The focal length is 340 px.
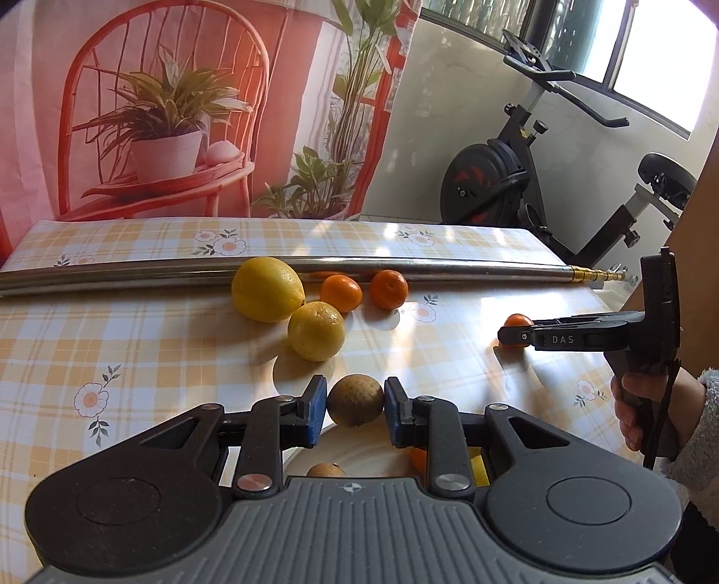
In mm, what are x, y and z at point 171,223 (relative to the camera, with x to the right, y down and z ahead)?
(-236, -106, 384)

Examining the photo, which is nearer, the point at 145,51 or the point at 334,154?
the point at 145,51

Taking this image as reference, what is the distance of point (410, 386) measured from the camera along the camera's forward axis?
0.276m

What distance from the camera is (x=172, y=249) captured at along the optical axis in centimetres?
33.9

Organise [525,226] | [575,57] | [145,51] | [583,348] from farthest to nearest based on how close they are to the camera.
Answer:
[575,57], [525,226], [145,51], [583,348]

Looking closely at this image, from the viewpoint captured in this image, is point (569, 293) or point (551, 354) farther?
point (569, 293)

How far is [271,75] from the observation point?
543mm

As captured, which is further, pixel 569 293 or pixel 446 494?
pixel 569 293

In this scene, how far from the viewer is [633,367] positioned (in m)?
0.204

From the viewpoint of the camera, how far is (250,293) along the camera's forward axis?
260 mm

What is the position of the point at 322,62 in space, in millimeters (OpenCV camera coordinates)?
(-68, -546, 613)

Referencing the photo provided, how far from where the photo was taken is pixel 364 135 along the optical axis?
2.912 feet

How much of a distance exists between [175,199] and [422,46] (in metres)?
1.185

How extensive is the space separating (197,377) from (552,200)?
1.430 meters

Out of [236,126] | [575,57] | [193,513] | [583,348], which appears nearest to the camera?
[193,513]

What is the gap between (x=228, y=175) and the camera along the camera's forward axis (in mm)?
626

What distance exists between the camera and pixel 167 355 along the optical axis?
23.9 cm

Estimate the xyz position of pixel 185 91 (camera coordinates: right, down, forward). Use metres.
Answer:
(-0.281, -0.358, 0.431)

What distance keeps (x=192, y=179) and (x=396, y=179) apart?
3.638 ft

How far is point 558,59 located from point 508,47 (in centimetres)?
56.7

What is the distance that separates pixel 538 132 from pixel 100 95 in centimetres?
124.4

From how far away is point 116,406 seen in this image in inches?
7.57

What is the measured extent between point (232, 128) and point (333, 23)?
1.106 feet
